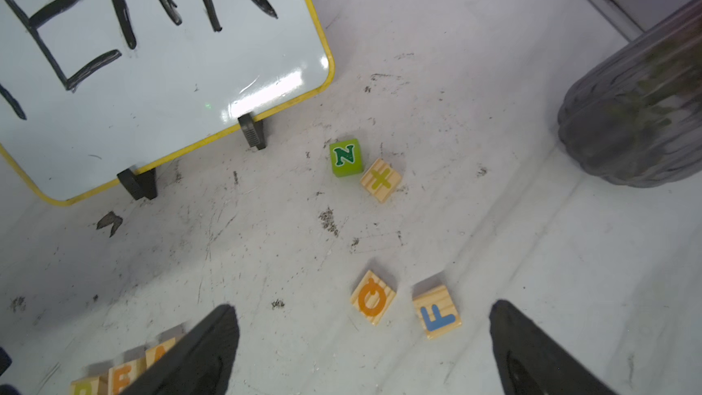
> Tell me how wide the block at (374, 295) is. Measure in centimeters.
That'd be about 2.9cm.
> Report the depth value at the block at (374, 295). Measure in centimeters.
23.3cm or so.
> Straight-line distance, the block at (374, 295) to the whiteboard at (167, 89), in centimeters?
Around 27.1cm.
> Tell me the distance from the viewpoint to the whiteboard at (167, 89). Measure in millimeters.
It's about 274mm away.
